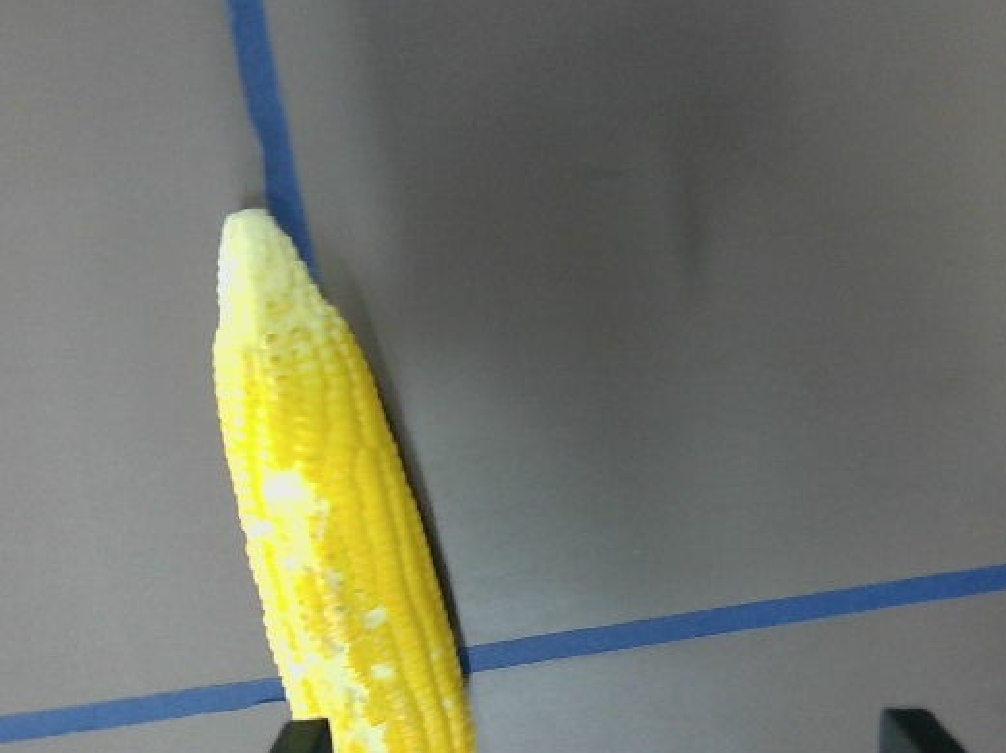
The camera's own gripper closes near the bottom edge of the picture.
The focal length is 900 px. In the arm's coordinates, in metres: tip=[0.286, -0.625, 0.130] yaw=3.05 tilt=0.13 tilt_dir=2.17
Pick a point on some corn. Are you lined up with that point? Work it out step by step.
Corn: pixel (356, 616)
Going straight down, the gripper lands at: (536, 500)
Error right in the picture ≈ -0.054 m
Error up in the picture ≈ -0.017 m
Picture right, in the arm's axes = (cos(yaw), sin(yaw)) = (cos(3.05), sin(3.05)) = (-0.996, 0.091)
Picture up, in the arm's axes = (-sin(yaw), cos(yaw)) = (-0.091, -0.996)
Move = error right · picture right + error up · picture up = -0.054 · (-0.996, 0.091) + (-0.017) · (-0.091, -0.996) = (0.055, 0.012) m
Target = tip + move = (0.286, -0.625) + (0.055, 0.012) = (0.341, -0.613) m
Length of the move = √(0.055² + 0.012²) = 0.056 m
Lined up (within 0.02 m)? 0.056 ≥ 0.02, so no
